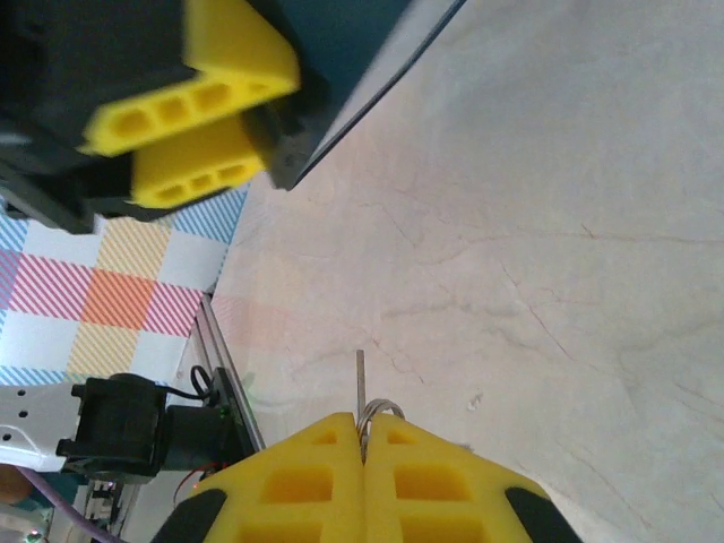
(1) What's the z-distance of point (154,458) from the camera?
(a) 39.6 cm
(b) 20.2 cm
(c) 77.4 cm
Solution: a
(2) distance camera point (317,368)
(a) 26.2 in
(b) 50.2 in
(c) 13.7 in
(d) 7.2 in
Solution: c
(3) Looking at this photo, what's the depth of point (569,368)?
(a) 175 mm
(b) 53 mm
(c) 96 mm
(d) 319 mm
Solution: a
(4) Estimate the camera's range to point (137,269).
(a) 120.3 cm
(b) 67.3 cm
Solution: b
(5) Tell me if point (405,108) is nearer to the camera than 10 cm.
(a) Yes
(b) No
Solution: b
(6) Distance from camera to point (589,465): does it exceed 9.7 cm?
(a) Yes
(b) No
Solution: a
